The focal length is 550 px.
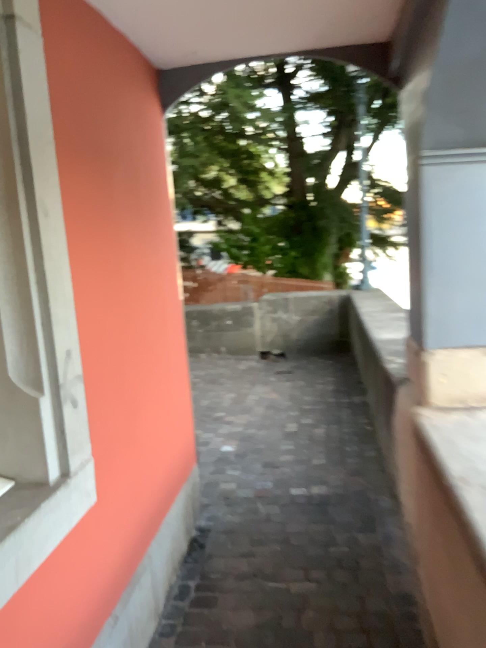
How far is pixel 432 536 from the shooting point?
1898mm

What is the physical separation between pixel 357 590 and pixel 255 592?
15.6 inches

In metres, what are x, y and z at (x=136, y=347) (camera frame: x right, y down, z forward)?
(-0.39, 0.11, 2.02)

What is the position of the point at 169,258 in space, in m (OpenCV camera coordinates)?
(-0.29, -0.23, 2.17)

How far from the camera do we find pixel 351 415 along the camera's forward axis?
14.1ft

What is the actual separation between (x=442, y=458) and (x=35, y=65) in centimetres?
156

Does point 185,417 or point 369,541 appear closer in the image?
point 369,541

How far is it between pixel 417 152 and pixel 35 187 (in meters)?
1.38

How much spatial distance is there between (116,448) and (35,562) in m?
0.57

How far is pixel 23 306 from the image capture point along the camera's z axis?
1403 millimetres

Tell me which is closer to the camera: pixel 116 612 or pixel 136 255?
pixel 116 612

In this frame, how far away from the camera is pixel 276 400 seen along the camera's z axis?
16.1 ft

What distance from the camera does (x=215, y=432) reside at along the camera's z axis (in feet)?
13.4

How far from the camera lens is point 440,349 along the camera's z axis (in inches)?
84.8

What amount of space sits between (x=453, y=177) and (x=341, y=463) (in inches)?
76.7

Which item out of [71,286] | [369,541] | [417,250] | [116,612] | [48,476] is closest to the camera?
[48,476]

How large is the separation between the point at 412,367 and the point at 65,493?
1.61m

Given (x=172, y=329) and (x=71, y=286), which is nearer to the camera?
(x=71, y=286)

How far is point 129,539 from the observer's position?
1.90 meters

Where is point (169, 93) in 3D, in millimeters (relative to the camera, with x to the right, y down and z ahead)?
(-336, -1037, 2533)

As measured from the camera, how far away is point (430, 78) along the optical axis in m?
1.82

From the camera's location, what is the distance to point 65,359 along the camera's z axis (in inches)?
58.5

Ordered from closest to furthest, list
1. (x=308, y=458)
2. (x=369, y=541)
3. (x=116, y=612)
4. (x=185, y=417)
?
(x=116, y=612) < (x=369, y=541) < (x=185, y=417) < (x=308, y=458)
